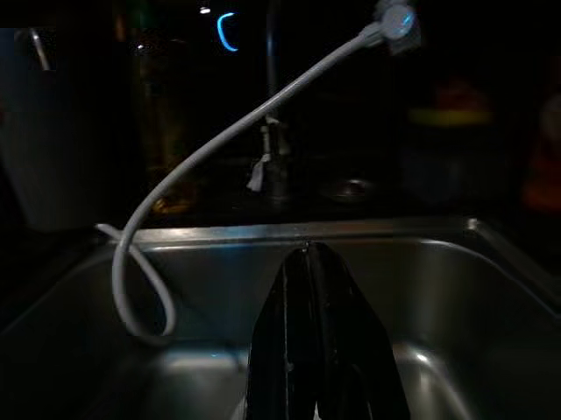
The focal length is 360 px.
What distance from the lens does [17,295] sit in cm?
35.7

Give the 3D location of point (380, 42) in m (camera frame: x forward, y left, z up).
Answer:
(0.331, -0.096, 0.152)

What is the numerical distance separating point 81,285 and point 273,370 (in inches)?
17.07

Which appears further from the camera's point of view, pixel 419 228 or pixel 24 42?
pixel 419 228

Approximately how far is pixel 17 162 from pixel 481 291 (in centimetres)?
55.6

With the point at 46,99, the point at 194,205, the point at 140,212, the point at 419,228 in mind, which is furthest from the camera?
the point at 194,205

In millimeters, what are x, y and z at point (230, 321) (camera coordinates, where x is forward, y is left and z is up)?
(496, 67, -165)

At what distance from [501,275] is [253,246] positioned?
28.2 cm

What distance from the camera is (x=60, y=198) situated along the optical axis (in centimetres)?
44.0

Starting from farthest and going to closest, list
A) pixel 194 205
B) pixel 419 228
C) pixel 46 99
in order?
pixel 194 205 > pixel 419 228 > pixel 46 99

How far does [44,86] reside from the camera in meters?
0.392

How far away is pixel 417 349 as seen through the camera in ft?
1.560

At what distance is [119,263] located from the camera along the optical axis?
324 mm

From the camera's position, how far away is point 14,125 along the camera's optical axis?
398mm

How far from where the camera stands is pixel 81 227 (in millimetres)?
464

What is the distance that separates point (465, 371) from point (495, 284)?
0.398 feet

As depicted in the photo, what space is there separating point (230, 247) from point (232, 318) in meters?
0.110

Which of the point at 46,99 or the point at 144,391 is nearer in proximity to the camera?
the point at 46,99

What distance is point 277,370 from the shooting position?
0.063 m

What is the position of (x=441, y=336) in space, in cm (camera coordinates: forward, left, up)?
(45.2, -20.8, -17.0)

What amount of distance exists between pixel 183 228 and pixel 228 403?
9.30 inches

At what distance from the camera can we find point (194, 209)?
513 mm
